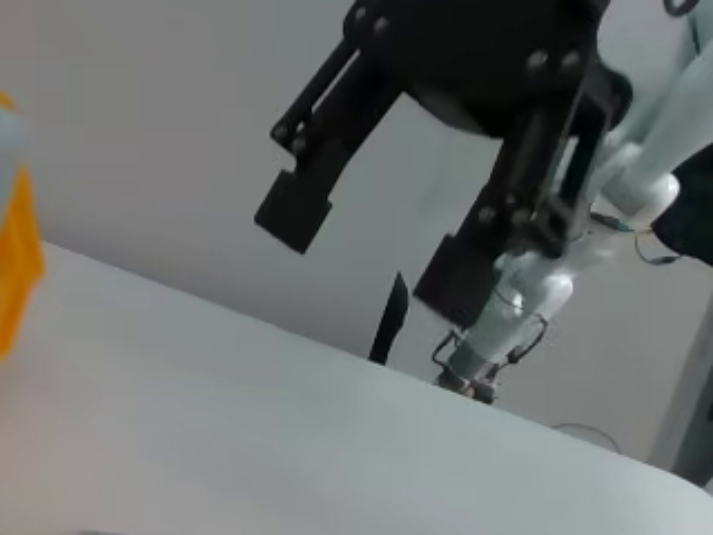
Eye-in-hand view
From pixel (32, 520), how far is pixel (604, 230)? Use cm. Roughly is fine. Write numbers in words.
one hundred fifty-three centimetres

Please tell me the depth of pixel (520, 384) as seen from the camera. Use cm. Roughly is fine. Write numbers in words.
two hundred sixty-one centimetres

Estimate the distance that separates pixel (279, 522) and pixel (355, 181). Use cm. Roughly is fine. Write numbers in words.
thirty-three centimetres

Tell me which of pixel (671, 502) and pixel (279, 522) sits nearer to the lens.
pixel (279, 522)

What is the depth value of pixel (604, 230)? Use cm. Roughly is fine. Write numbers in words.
one hundred ninety-one centimetres

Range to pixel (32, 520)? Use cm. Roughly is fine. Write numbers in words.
forty-six centimetres

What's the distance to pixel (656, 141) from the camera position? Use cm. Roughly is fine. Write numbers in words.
one hundred ninety centimetres

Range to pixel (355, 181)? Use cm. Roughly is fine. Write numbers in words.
eighty-two centimetres

